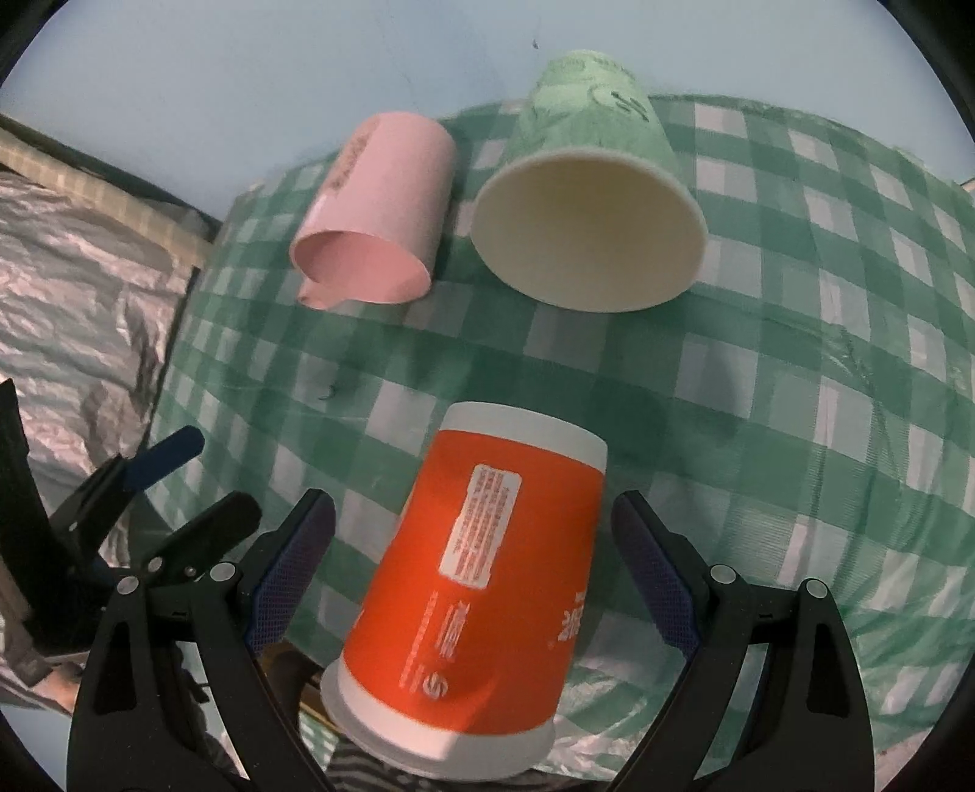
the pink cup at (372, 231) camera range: 0.142m
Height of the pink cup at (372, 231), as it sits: 0.071m
